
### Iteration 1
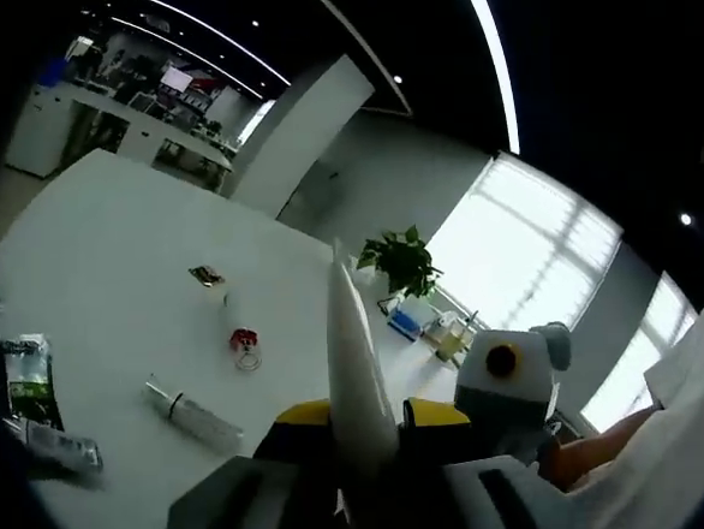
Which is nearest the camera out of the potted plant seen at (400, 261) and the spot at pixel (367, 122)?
potted plant seen at (400, 261)
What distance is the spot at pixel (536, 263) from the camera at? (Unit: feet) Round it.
7
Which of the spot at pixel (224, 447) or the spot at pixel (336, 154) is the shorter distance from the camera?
spot at pixel (224, 447)
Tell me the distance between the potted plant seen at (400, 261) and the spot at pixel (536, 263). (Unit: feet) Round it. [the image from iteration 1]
6

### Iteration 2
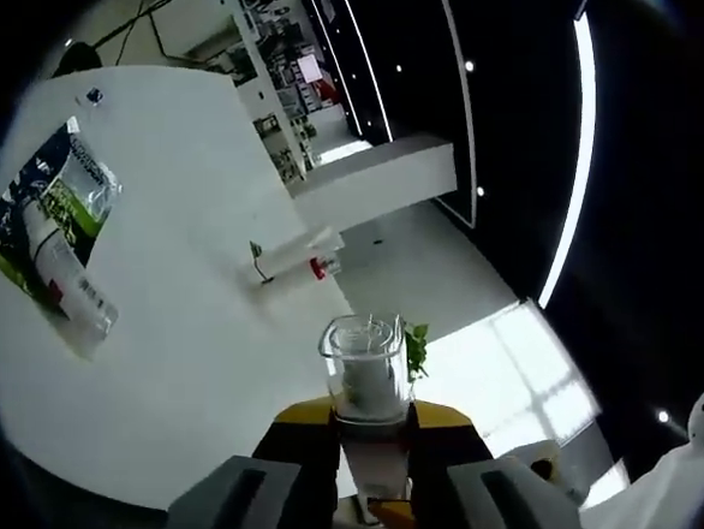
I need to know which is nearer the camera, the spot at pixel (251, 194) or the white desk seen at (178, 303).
white desk seen at (178, 303)
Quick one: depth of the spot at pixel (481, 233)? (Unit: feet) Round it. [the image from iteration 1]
8
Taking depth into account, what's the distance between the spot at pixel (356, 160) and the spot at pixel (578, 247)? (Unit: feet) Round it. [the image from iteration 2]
9
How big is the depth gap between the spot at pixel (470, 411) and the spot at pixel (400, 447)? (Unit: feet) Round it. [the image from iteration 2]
6
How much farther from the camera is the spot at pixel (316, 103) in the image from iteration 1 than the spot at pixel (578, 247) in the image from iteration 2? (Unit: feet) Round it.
2
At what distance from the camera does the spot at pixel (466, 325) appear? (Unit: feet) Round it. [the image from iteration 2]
9
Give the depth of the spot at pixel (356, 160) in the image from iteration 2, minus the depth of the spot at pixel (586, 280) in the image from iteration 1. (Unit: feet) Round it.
4
